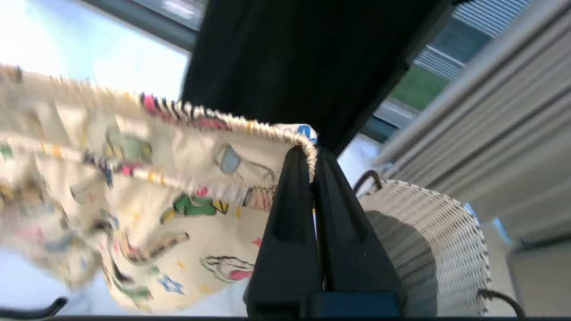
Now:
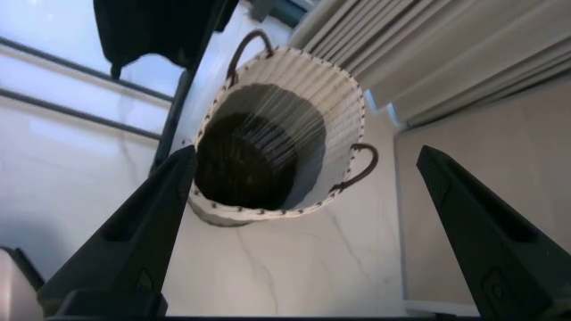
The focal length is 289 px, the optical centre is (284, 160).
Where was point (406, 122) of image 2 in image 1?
[520, 239]
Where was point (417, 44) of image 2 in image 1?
[528, 160]
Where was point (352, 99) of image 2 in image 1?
[466, 229]
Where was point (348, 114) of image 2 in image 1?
[463, 246]
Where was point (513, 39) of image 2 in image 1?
out of view
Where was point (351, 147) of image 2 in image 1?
[479, 293]
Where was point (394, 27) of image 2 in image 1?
[498, 144]
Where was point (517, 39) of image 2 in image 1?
out of view
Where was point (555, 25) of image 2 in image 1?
out of view
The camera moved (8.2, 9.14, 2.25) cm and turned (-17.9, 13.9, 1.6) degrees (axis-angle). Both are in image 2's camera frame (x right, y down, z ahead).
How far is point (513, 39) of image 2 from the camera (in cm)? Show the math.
Match in image 1: out of view, so can't triangulate
Depth ≈ 107.5 cm
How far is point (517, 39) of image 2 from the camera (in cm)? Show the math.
Match in image 1: out of view, so can't triangulate
Depth ≈ 107.2 cm
